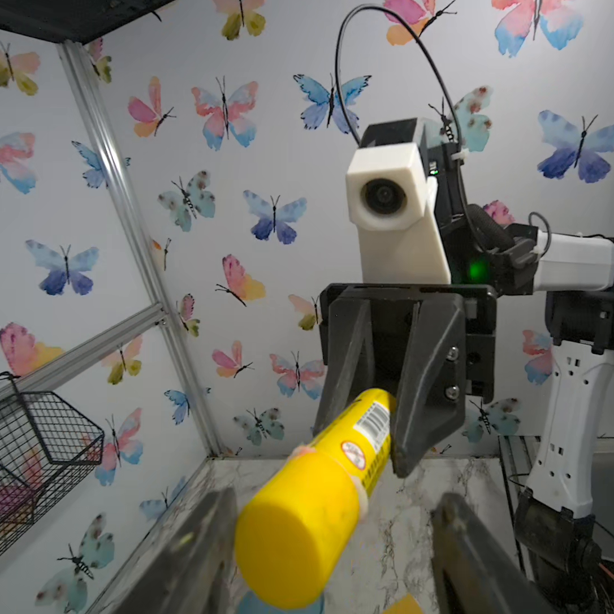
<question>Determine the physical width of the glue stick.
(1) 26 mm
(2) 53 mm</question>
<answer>(1)</answer>
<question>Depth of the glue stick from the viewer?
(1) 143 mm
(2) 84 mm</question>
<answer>(2)</answer>
